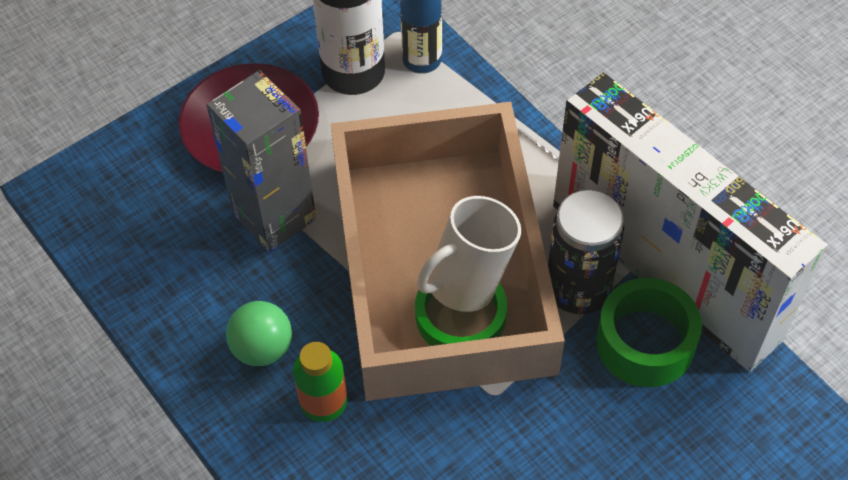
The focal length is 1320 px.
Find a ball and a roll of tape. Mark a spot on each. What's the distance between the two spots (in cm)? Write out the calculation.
Ball: at (258, 333), depth: about 132.2 cm
Roll of tape: at (658, 303), depth: about 138.1 cm
Offset in the image plane: about 41.1 cm
Depth offset = 138.1 - 132.2 = 5.9 cm
Total distance = sqrt(offset in the image plane^2 + depth offset^2) = sqrt(41.1^2 + 5.9^2) = 41.5 cm
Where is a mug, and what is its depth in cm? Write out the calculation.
Pixel: (466, 263)
Edge pixels: (445, 305), (497, 201)
Span in pixels = sqrt((497 - 445)^2 + (305 - 201)^2) = 116 px
Actual span: about 11.8 cm
Distance from the camera = focal length * actual span / span in pixels = 1320 * 11.8 / 116 = 134.3 cm
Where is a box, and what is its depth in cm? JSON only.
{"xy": [263, 159], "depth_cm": 131.3}
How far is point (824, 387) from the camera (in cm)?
135.1
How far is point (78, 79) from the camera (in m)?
2.582
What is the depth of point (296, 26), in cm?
161.8
